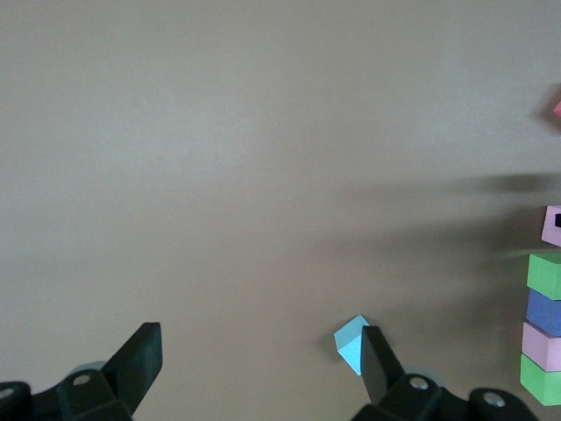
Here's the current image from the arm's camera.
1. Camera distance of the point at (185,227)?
~59.8 centimeters
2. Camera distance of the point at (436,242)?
~59.0 centimeters
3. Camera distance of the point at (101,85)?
~56.3 centimeters
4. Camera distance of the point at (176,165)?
~58.1 centimeters
